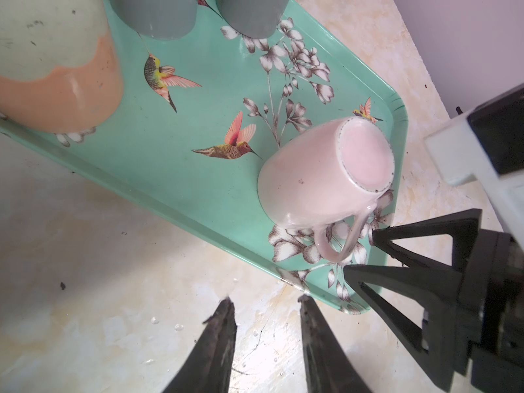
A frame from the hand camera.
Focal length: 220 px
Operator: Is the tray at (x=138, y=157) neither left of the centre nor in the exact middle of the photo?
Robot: No
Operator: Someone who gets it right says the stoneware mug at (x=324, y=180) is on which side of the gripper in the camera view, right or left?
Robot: Right
